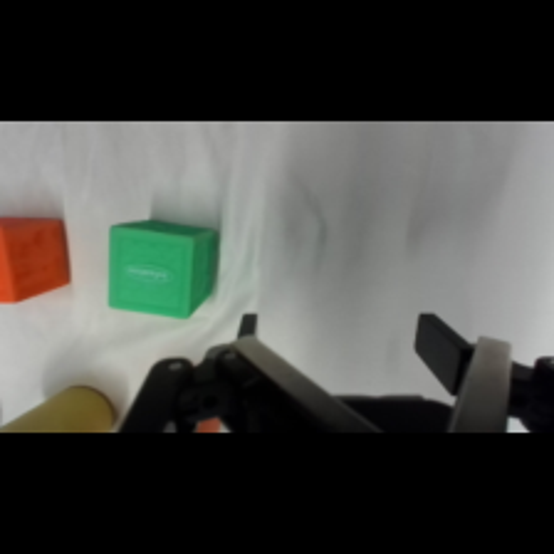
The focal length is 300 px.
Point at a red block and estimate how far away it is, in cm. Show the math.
Location: (33, 258)
Opposite edges: (34, 218), (34, 295)
Apparent size = 295 − 218 = 77 px
Physical size ≈ 5.7 cm
Distance = focal length × physical size ÷ apparent size = 300 × 5.7 ÷ 77 = 22.2 cm
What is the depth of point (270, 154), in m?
0.218
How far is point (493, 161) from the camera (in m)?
0.209
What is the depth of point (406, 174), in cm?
21.4
